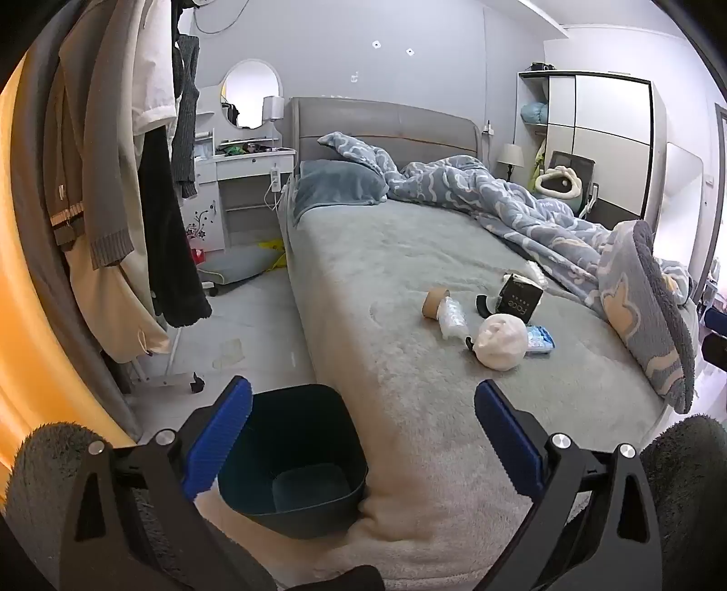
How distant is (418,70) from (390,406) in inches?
95.57

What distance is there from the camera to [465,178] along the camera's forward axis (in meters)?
1.041

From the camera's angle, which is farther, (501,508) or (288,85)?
(288,85)

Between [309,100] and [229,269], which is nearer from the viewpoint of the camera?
[229,269]

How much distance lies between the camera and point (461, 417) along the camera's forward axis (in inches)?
9.65

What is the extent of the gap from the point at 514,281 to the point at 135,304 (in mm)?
693

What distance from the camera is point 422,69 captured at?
1645 millimetres

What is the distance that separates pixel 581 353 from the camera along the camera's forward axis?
0.310m

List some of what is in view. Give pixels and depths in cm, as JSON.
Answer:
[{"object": "bed", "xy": [363, 254], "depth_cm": 61.5}, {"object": "dark bin", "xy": [296, 459], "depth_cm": 55.8}]

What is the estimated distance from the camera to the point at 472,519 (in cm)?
16.6

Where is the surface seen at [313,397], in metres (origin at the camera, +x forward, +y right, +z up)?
(0.477, -0.087, -0.173)

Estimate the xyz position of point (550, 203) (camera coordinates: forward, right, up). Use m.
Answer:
(1.225, 1.048, 0.543)

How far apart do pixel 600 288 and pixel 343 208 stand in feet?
2.920

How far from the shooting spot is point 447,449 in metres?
0.224

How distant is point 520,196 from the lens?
3.210 ft

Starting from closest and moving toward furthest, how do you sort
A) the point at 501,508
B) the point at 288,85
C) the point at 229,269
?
the point at 501,508, the point at 229,269, the point at 288,85

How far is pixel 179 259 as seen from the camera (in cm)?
54.0

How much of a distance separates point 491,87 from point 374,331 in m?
2.792
